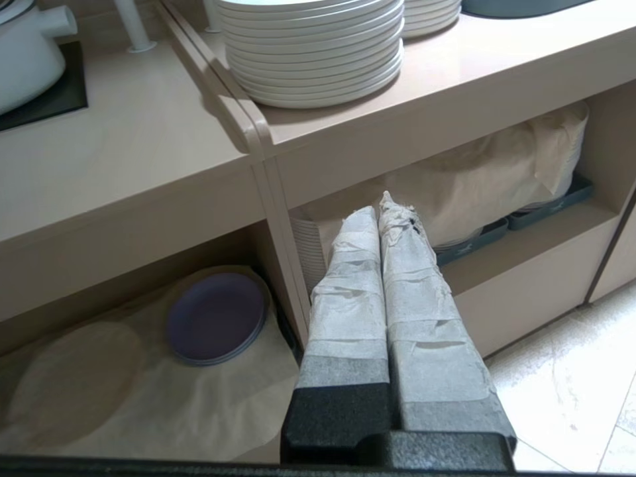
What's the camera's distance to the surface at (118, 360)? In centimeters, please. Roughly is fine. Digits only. 79
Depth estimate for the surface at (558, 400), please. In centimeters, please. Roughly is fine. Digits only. 100
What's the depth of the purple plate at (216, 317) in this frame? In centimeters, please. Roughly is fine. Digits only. 81
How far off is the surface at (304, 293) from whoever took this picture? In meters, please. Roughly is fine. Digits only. 0.66
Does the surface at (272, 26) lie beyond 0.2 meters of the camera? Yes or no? yes
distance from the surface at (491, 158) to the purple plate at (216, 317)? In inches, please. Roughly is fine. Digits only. 24
